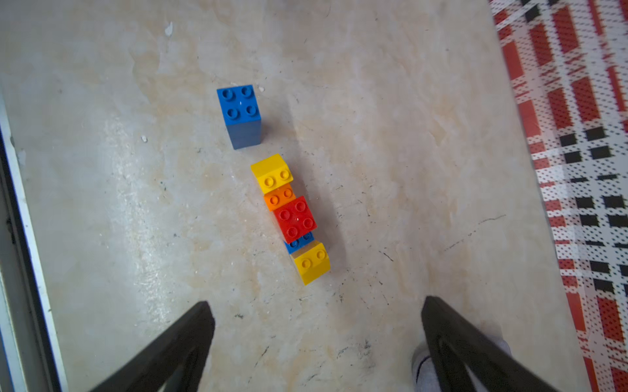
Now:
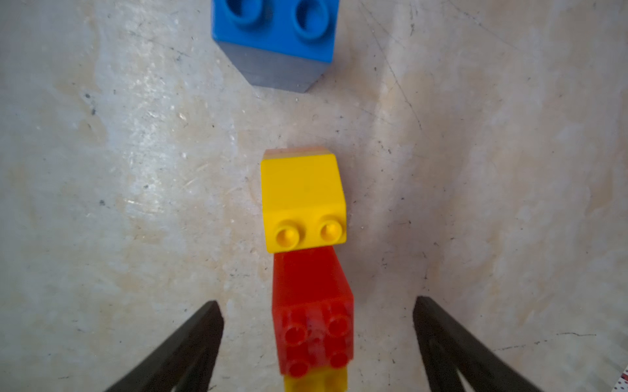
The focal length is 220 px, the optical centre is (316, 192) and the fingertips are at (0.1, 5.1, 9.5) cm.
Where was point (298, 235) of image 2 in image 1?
[272, 180]
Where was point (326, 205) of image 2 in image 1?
[280, 167]
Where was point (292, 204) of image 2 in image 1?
[266, 171]
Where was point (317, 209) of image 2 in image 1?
[277, 170]
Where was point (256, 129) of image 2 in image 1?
[243, 168]
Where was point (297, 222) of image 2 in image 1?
[271, 176]
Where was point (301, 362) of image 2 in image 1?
[292, 228]
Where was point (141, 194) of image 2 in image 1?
[194, 222]
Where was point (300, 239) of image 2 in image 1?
[274, 182]
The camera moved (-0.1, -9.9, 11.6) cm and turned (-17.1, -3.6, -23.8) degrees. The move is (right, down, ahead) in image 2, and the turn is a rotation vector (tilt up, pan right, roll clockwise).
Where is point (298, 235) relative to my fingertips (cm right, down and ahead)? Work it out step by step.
Same point in image 1: (272, 180)
Lens distortion: small
Without the rotation = (272, 180) rotated by (17.1, 3.6, 23.8) degrees = (306, 98)
Disparity in y = 98 − 235 = -137 px
Pixels from centre = 98 − 192 = -94 px
Depth = (focal length × move down − pixels from centre × move ahead) / disparity = (220 × (-9.9) − (-94) × 11.6) / (-137) = (-2178 − (-1090.4)) / (-137) = -1087.6 / (-137) = 7.9 cm
Right of the camera ≈ -0.6 cm
Down from the camera ≈ 1.4 cm
From the fingertips = (right, down, depth) − fingertips = (-0.6, 1.4, 7.9) − (0.1, 5.1, 9.5) = (-0.7, -3.7, -1.6) cm
Between the fingers? no
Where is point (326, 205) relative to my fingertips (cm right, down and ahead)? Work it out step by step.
Same point in image 1: (280, 167)
Lens distortion: small
Without the rotation = (280, 167) rotated by (17.1, 3.6, 23.8) degrees = (320, 87)
Disparity in y = 87 − 205 = -118 px
Pixels from centre = 87 − 192 = -105 px
Depth = (focal length × move down − pixels from centre × move ahead) / disparity = (220 × (-9.9) − (-105) × 11.6) / (-118) = (-2178 − (-1218)) / (-118) = -960 / (-118) = 8.1 cm
Right of the camera = (x − centre x) × depth / focal length = (326 − 316) × 8.1 / 220 = 0.4 cm
Down from the camera = (y − centre y) × depth / focal length = (205 − 192) × 8.1 / 220 = 0.5 cm
From the fingertips = (right, down, depth) − fingertips = (0.4, 0.5, 8.1) − (0.1, 5.1, 9.5) = (0.3, -4.6, -1.4) cm
Between the fingers? no
